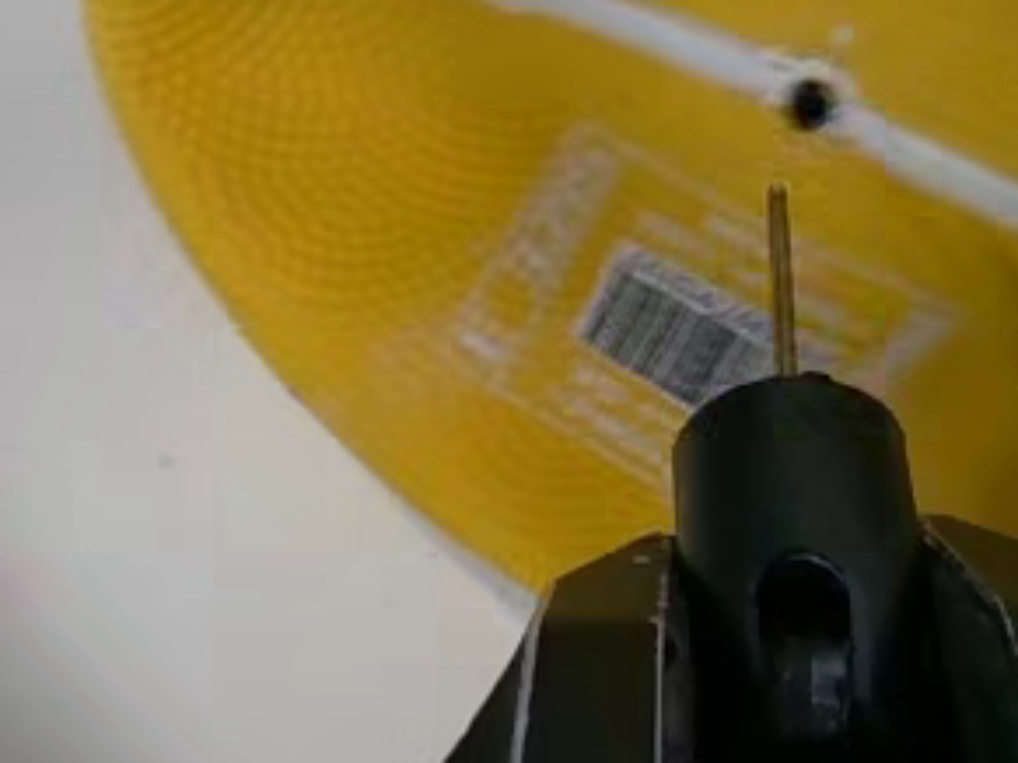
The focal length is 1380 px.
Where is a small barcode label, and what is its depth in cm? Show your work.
Location: (655, 320)
Endpoints: (652, 383), (706, 285)
Size in the image = √((706 − 652)² + (383 − 285)²) = 112 px
Physical size ≈ 1.2 cm
Depth = focal length × physical size / size in the image = 1380 × 1.2 / 112 = 14.8 cm
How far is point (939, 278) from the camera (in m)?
0.138
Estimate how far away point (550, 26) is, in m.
0.144
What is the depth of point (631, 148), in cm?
14.8
